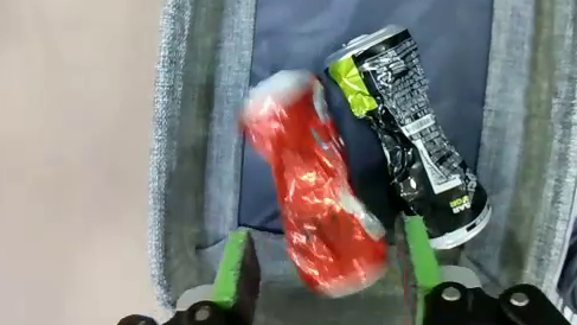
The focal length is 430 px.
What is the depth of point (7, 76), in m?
0.304
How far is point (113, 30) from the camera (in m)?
0.296
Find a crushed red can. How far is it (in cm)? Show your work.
Position in the image: (334, 237)
Edge pixels: (266, 80), (357, 291)
Span in pixels = √((357 − 266)² + (291 − 80)²) = 230 px
True span ≈ 12.7 cm
Distance from the camera = focal length × true span / span in pixels = 430 × 12.7 / 230 = 23.7 cm
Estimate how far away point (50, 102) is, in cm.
30.3
